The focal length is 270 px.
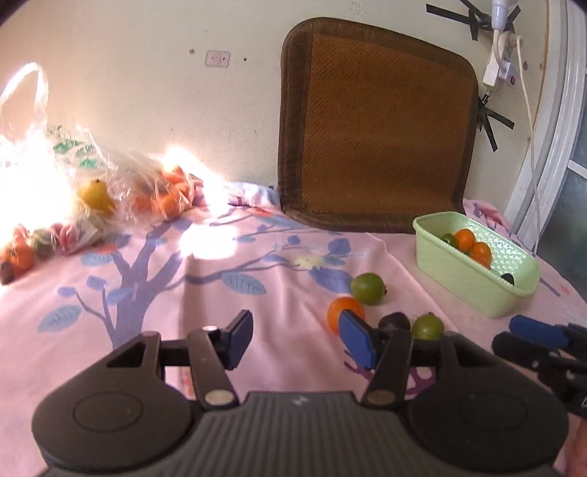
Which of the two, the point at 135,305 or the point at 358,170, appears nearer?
the point at 135,305

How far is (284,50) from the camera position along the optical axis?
0.303 meters

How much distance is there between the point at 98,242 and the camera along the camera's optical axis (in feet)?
0.809

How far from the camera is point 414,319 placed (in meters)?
0.233

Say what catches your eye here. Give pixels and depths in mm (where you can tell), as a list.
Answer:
- orange tomato (339, 310)
- cream wall (147, 73): 279 mm
- green tomato (368, 288): 233 mm
- brown-bordered mat (378, 128): 396 mm
- pink bedsheet (183, 301): 192 mm
- pale green basket (473, 290): 251 mm

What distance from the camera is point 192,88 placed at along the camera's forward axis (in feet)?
1.029

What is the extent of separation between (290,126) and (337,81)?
0.101 meters

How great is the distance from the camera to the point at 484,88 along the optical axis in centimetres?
38.5

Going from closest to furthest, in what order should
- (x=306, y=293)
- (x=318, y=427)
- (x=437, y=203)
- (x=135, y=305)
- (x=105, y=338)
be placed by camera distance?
(x=318, y=427) → (x=105, y=338) → (x=135, y=305) → (x=306, y=293) → (x=437, y=203)

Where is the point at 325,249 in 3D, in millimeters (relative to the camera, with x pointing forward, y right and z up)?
(318, 30, 4)

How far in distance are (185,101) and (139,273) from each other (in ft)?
0.837

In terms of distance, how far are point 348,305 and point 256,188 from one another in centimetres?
25.6

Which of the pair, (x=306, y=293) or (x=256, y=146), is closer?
(x=306, y=293)

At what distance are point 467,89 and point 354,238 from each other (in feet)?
1.233

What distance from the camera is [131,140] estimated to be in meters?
0.328

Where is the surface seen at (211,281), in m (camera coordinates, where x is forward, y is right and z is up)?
(0.232, -0.078, -0.026)

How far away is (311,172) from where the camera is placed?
42.0 cm

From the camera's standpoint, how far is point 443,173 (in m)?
0.459
